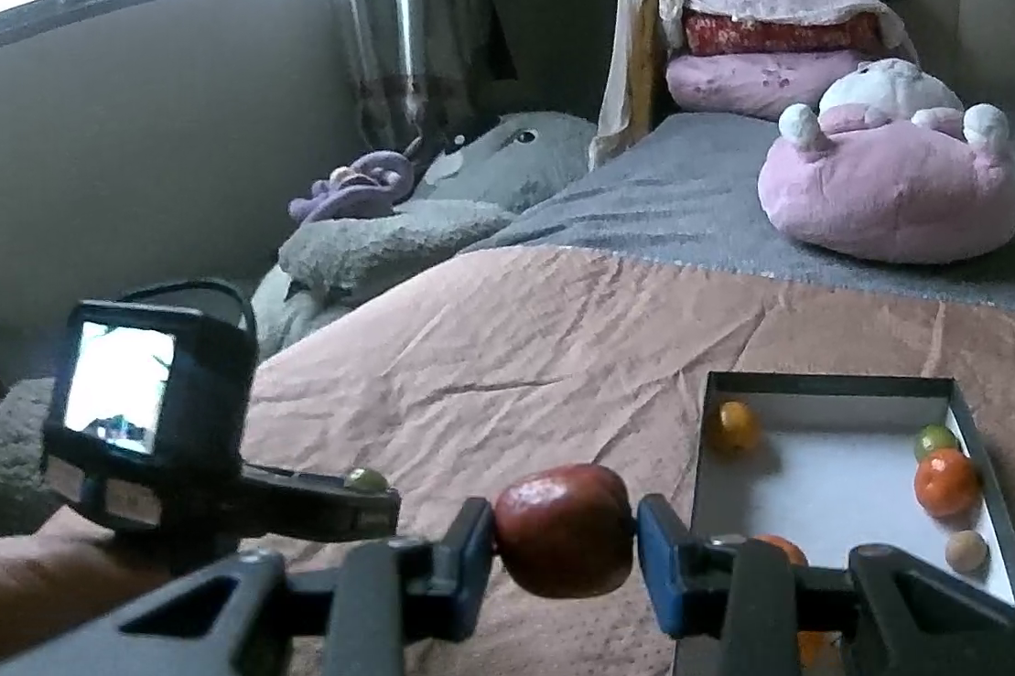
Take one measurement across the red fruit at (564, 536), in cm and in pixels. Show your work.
True size: about 2.8 cm
Edge pixels: (557, 467), (571, 598)
Size in pixels = sqrt((571 - 557)^2 + (598 - 467)^2) = 132 px
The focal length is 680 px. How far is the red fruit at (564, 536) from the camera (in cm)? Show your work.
Depth = focal length * true size / size in pixels = 680 * 2.8 / 132 = 14.4 cm
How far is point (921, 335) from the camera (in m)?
0.53
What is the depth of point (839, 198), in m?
0.65
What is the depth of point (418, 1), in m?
1.45
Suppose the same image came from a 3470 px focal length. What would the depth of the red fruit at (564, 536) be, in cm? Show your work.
Depth = focal length * true size / size in pixels = 3470 * 2.8 / 132 = 73.6 cm
